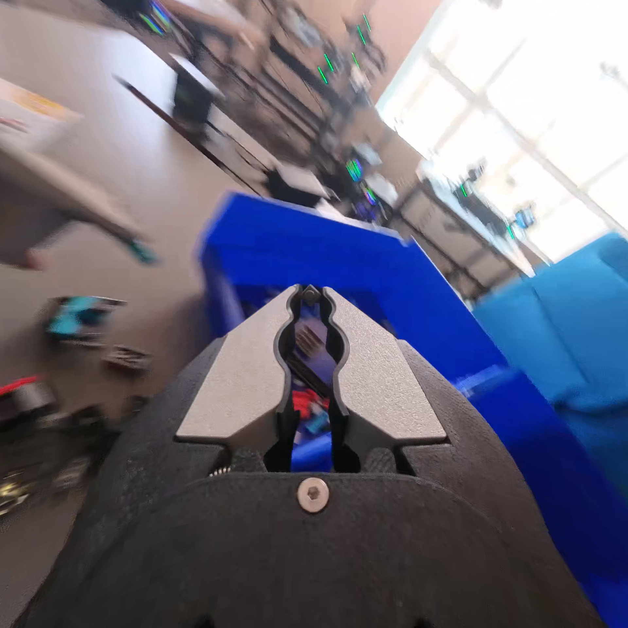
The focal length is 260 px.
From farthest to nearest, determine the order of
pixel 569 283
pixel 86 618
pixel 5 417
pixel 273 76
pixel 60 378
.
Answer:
1. pixel 273 76
2. pixel 569 283
3. pixel 60 378
4. pixel 5 417
5. pixel 86 618

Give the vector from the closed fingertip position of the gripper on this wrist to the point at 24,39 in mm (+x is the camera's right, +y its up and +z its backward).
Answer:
(-387, 353, -200)

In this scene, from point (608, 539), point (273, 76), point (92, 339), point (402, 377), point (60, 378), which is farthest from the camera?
point (273, 76)

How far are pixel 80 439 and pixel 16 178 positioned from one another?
0.142 m

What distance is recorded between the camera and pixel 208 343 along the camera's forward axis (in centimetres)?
24.3

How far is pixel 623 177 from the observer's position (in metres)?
2.739

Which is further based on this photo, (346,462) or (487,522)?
(346,462)

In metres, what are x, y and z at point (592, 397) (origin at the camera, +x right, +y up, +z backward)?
(0.303, -0.090, -0.286)

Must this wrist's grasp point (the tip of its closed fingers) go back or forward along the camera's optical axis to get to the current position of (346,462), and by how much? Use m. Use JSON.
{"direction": "forward", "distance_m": 0.041}

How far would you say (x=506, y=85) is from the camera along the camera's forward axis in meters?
2.685

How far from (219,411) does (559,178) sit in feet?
13.871

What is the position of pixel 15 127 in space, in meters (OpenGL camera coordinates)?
(-0.300, 0.188, -0.264)

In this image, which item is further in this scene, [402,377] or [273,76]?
[273,76]

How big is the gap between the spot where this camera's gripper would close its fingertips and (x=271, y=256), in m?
0.155

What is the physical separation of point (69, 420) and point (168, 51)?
13.003ft

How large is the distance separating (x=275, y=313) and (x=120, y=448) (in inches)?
2.53

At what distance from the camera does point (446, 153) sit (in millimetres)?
3168

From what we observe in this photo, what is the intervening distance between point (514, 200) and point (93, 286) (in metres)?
4.143

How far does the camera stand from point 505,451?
0.063m

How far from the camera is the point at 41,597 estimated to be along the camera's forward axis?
4.1 cm

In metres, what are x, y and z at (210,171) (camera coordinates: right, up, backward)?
(-0.159, 0.219, -0.404)

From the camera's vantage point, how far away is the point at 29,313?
0.186 m

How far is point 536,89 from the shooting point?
8.622ft

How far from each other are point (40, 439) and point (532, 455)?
0.451 metres

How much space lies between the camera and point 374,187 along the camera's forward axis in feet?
6.722

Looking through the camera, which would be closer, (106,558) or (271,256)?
(106,558)

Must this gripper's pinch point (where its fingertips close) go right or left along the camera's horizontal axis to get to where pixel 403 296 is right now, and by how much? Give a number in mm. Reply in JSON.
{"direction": "right", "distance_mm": 136}
